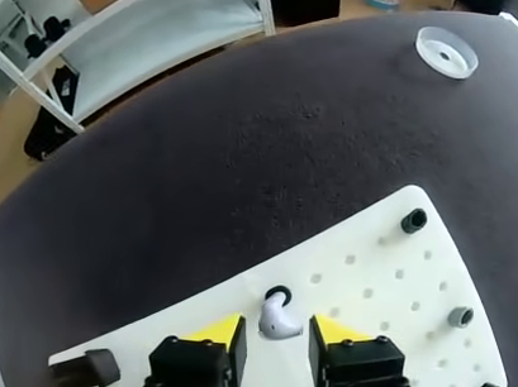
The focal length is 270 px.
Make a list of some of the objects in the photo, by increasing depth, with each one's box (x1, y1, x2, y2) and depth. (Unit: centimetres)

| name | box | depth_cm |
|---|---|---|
| white earbud | [258, 286, 303, 340] | 9.8 |
| black plastic part | [400, 209, 428, 234] | 13.1 |
| clear round plastic dish | [415, 27, 479, 80] | 17.8 |

